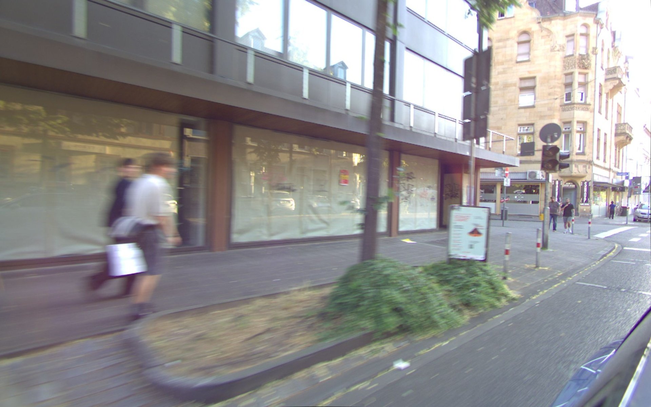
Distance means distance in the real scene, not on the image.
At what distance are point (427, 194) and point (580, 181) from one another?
23.6 meters

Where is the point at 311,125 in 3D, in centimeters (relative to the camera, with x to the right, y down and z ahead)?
(-24, -166, 785)

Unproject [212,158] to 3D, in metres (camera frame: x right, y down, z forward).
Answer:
(-2.30, -0.84, 7.13)

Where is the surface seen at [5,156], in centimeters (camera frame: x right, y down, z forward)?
(-480, -63, 512)

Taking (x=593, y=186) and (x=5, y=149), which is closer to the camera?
(x=5, y=149)

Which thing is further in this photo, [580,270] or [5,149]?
[580,270]

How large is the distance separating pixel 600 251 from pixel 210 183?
35.3 ft

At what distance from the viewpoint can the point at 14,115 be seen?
16.9 ft

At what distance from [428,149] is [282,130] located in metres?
5.10

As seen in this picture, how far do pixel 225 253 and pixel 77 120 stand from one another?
347 cm

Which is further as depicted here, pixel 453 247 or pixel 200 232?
pixel 200 232

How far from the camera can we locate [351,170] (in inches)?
390

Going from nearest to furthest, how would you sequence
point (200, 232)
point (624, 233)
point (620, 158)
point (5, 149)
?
point (5, 149)
point (200, 232)
point (624, 233)
point (620, 158)

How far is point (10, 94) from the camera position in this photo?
16.8 feet

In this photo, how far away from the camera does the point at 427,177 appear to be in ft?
40.9

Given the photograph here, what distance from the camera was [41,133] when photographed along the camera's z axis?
5364 mm

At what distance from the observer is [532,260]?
26.4 ft

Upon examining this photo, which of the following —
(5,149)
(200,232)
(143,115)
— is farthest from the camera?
(200,232)

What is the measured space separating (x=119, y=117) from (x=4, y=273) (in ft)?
9.50

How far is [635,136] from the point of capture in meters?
35.8

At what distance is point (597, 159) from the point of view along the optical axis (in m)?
28.3

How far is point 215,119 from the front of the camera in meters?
7.16

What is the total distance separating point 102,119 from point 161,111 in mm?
990
